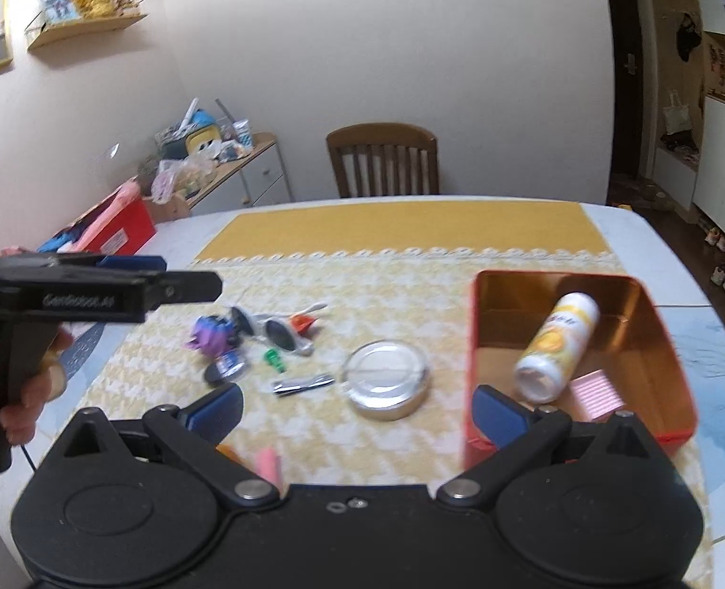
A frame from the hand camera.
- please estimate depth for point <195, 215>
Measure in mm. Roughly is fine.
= 824
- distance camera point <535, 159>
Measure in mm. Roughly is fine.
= 1112
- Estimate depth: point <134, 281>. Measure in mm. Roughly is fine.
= 142
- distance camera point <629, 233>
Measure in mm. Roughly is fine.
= 442
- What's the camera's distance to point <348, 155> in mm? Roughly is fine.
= 1257
